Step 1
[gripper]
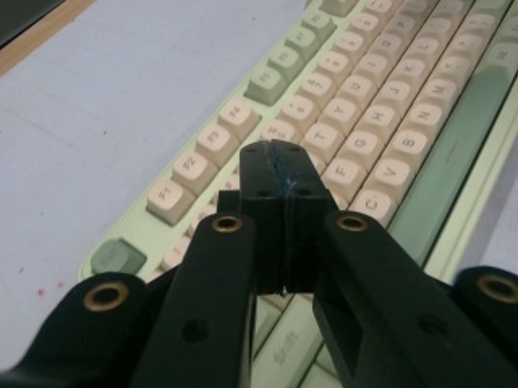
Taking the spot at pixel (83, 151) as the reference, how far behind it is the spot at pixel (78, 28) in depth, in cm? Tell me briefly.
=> Approximately 10.2 centimetres.
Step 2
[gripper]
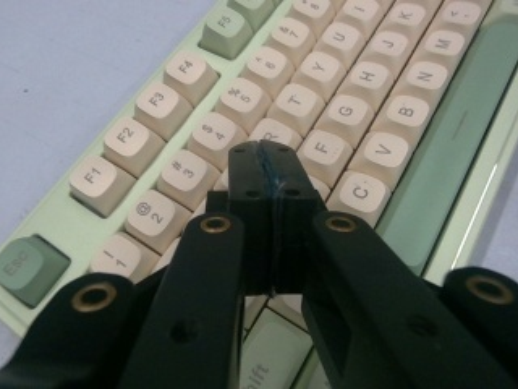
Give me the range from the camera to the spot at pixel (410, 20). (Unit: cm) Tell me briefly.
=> 15.0 centimetres.
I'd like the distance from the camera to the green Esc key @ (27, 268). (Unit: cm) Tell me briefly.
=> Roughly 11.0 centimetres.
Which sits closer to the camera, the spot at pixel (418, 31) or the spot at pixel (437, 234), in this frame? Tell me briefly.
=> Should be the spot at pixel (437, 234).
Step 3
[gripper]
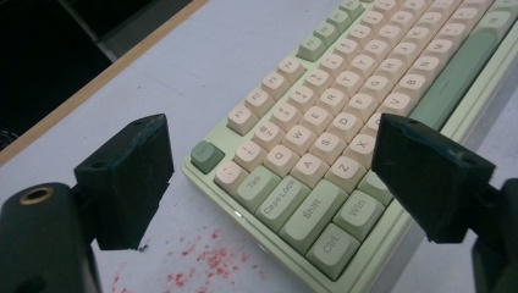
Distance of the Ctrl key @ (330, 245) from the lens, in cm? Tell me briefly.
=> Depth: 13.0 centimetres.
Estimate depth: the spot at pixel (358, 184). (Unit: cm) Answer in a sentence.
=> Its depth is about 14.9 centimetres.
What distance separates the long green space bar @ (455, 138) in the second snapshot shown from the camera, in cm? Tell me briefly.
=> Roughly 12.6 centimetres from the viewpoint.
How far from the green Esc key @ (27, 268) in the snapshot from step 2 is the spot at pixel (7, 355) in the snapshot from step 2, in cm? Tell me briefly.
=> Just about 5.4 centimetres.
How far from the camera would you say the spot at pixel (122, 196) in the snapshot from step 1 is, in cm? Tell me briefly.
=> Roughly 22.1 centimetres from the viewpoint.
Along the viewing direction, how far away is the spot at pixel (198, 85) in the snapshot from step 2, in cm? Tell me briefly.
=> Maybe 14.1 centimetres.
